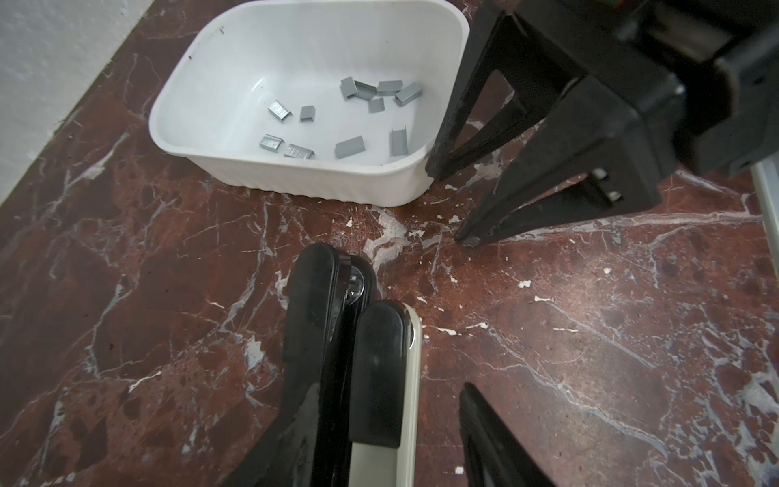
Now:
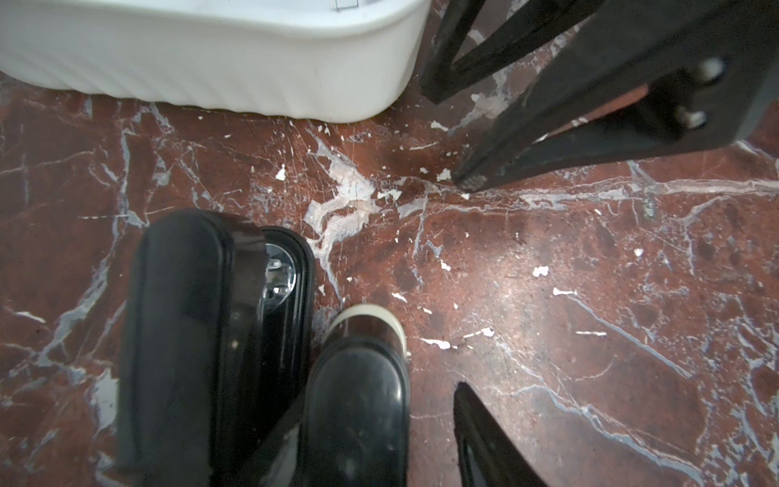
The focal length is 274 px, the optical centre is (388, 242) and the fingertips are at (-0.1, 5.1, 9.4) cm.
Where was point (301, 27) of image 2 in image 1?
[362, 173]
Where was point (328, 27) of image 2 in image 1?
[376, 173]
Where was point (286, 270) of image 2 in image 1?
[358, 283]
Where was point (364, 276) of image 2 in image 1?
[399, 285]
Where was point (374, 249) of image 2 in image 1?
[405, 269]
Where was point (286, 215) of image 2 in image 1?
[352, 248]
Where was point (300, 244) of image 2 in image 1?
[367, 266]
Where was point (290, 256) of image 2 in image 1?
[362, 274]
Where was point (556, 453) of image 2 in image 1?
[535, 415]
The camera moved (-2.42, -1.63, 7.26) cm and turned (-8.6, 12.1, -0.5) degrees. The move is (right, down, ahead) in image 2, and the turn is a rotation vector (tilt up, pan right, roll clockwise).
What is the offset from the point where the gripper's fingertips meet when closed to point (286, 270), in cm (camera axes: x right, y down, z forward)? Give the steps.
Same point in image 1: (358, 283)
Lens distortion: small, but non-square pixels can throw off triangulation
Estimated depth: about 12.4 cm
Right of the camera = (x - centre x) * depth / focal length = (286 - 388) * 12.4 / 274 = -4.6 cm
Down from the camera = (y - centre y) * depth / focal length = (270 - 242) * 12.4 / 274 = 1.3 cm
From the fingertips = (right, down, depth) - fingertips = (-4.6, 1.3, 12.4) - (-0.1, 5.1, 9.4) = (-4.5, -3.8, 3.0) cm
Between the fingers? no
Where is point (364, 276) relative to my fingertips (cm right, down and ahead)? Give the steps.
Same point in image 1: (399, 285)
Lens distortion: small, but non-square pixels can throw off triangulation
Estimated depth: about 13.5 cm
Right of the camera = (x - centre x) * depth / focal length = (364 - 388) * 13.5 / 274 = -1.2 cm
Down from the camera = (y - centre y) * depth / focal length = (276 - 242) * 13.5 / 274 = 1.7 cm
From the fingertips = (right, down, depth) - fingertips = (-1.2, 1.7, 13.5) - (-0.1, 5.1, 9.4) = (-1.1, -3.4, 4.1) cm
Between the fingers? no
